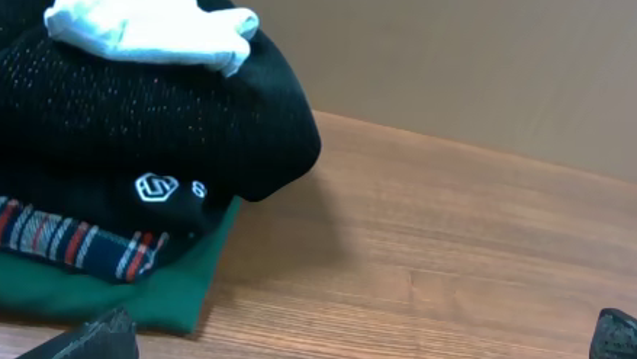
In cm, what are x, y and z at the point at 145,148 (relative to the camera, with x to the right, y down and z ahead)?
(-9.6, -1.7, 27.4)

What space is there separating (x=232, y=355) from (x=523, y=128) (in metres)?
0.491

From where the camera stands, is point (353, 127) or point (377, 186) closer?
point (377, 186)

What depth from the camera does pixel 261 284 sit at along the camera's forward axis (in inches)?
13.63

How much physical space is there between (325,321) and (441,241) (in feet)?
0.506

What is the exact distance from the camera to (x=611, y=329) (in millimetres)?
84

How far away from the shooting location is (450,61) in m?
0.572

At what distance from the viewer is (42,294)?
0.928ft

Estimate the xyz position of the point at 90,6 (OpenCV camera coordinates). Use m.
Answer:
(-0.127, -0.097, 0.274)

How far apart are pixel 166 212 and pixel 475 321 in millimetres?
235

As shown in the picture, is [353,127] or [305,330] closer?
[305,330]

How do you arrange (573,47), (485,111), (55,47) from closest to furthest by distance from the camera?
(55,47) → (573,47) → (485,111)

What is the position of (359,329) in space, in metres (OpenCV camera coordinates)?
(0.029, 0.103, 0.327)

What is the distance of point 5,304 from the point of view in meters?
0.282

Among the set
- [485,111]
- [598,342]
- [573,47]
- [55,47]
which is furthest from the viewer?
[485,111]

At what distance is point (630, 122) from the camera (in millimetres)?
591

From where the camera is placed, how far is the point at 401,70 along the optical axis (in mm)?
586

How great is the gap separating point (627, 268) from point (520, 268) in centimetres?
13.5

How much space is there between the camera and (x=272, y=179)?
1.065 ft

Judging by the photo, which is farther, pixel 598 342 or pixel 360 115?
pixel 360 115

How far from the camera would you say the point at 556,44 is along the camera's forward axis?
1.786 feet

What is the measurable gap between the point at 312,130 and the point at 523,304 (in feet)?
0.747

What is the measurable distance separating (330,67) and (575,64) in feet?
1.014
